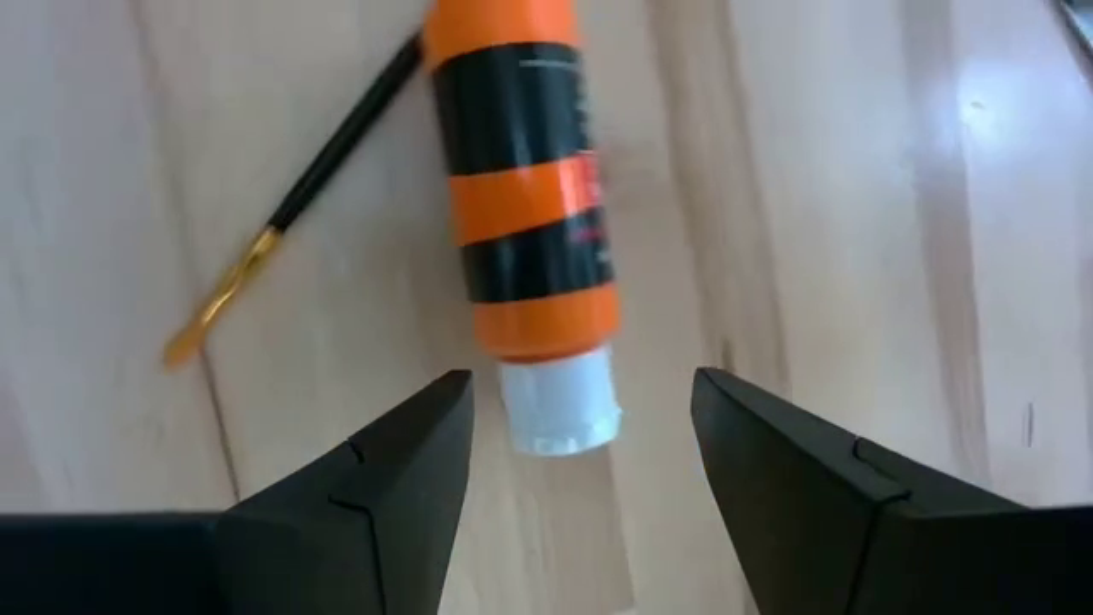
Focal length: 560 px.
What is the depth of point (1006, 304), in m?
0.18
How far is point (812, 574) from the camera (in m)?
0.07
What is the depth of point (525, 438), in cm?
13.1
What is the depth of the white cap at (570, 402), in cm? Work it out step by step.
True span ≈ 2.5 cm
Edge pixels: (510, 413), (614, 395)
Span in pixels = √((614 − 510)² + (413 − 395)²) = 106 px
Depth = focal length × true span / span in pixels = 560 × 2.5 / 106 = 13.2 cm
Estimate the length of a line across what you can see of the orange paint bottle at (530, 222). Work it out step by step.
True span ≈ 3.2 cm
Edge pixels: (456, 234), (601, 212)
Span in pixels = √((601 − 456)² + (234 − 212)²) = 147 px
